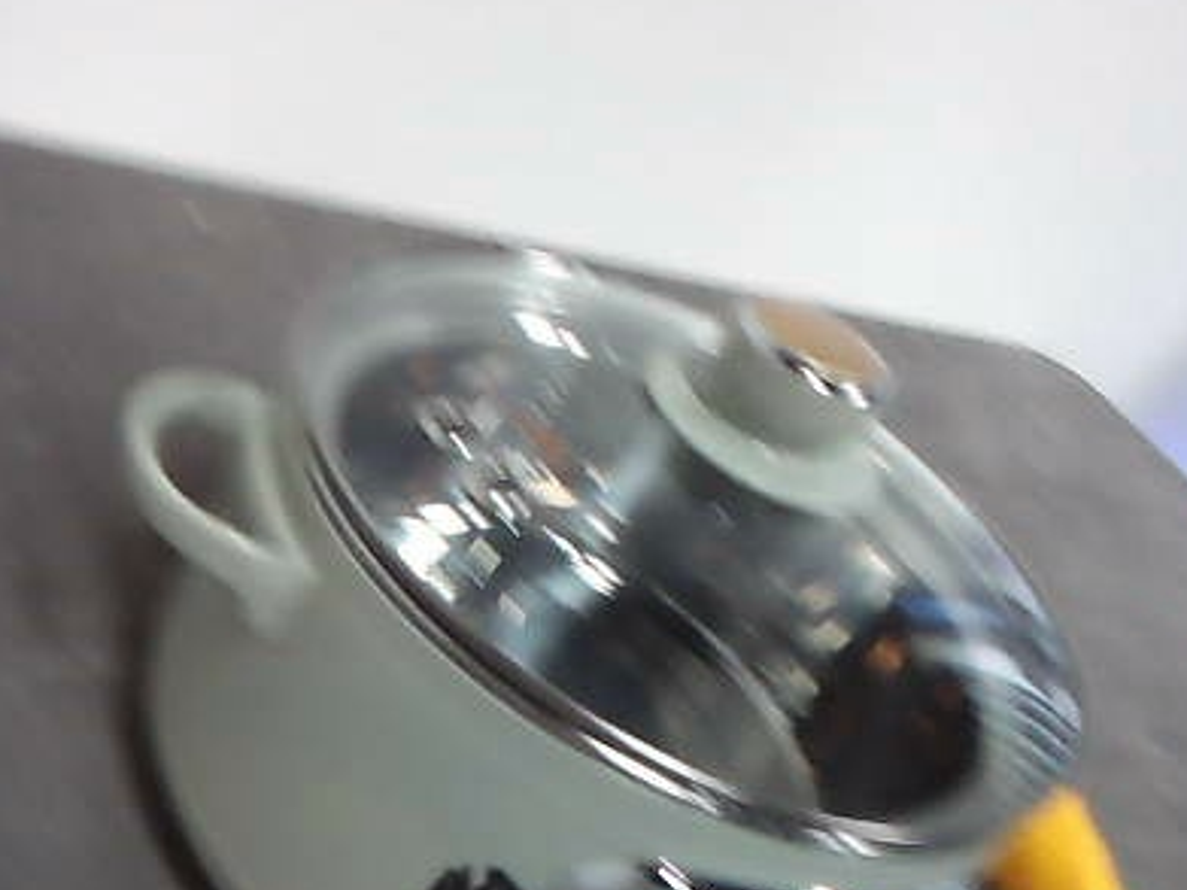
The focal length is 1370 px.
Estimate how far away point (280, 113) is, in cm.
73.3
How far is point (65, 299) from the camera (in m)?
0.600
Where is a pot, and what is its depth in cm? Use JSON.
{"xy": [830, 681], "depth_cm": 46.4}
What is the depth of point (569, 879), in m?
0.307
